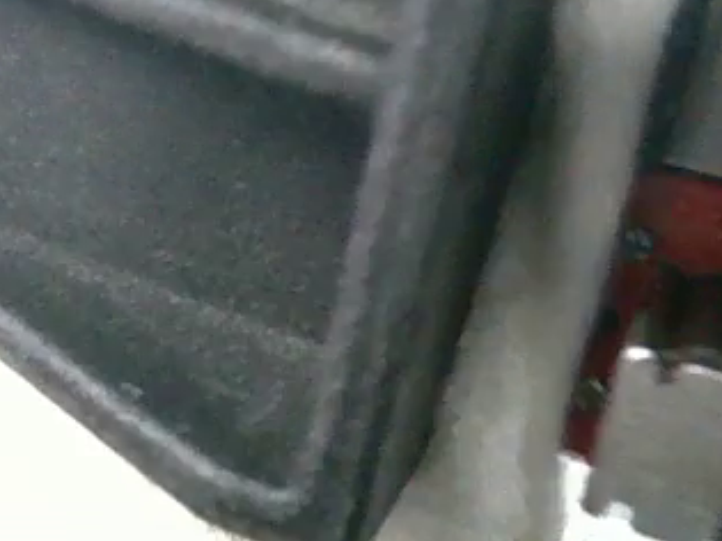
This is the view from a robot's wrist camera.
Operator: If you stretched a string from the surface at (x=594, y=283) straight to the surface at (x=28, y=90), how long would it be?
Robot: approx 4.0 cm
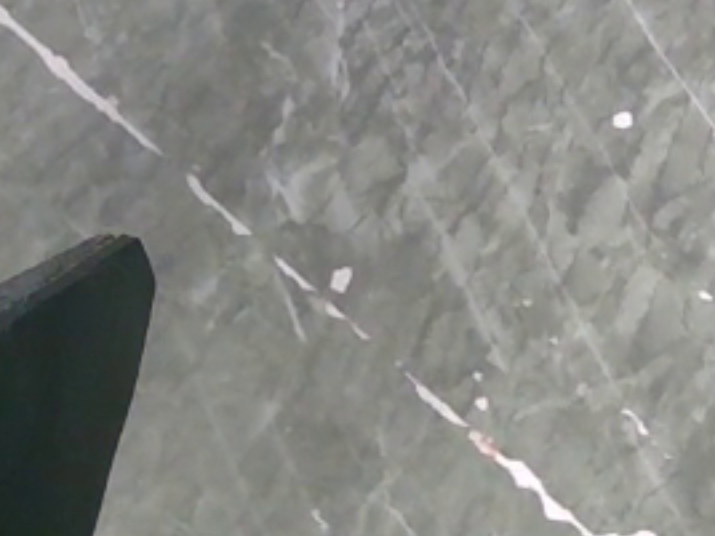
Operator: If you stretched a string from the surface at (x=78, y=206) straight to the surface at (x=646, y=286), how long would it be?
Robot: approx 18.8 cm
